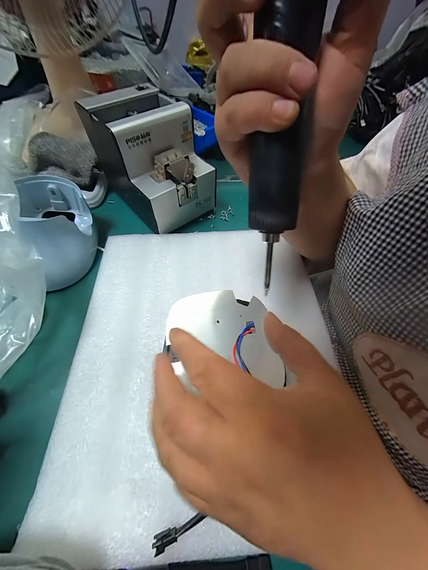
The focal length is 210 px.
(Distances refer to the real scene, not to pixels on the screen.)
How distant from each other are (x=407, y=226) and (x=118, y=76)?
0.741 m

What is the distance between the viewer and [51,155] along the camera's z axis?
0.382 meters

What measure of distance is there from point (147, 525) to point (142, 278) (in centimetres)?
25.3

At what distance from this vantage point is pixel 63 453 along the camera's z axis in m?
0.204

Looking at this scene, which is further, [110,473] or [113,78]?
[113,78]

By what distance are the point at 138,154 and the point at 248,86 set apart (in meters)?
0.240

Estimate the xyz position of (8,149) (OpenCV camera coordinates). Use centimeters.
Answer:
(-42.9, -28.3, 44.6)

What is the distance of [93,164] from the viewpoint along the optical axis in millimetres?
388

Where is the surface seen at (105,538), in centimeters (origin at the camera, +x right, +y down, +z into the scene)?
(-8.7, 20.4, 17.2)

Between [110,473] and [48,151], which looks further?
[48,151]

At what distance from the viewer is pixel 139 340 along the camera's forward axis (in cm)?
26.3

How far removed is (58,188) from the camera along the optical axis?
1.090 feet

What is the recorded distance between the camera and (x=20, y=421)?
230mm

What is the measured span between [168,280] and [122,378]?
13.7cm

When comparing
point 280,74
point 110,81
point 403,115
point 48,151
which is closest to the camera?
point 280,74

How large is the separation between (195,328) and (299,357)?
0.115 meters

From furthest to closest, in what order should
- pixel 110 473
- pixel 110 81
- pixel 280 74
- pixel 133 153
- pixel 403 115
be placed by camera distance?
pixel 110 81
pixel 133 153
pixel 403 115
pixel 110 473
pixel 280 74

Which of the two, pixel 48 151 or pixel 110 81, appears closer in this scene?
pixel 48 151

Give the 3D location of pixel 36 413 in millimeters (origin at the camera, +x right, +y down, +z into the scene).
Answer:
(-193, 141, 233)

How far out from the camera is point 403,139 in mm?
208

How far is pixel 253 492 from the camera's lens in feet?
0.325

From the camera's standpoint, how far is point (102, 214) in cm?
40.0

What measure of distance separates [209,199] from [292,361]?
318mm
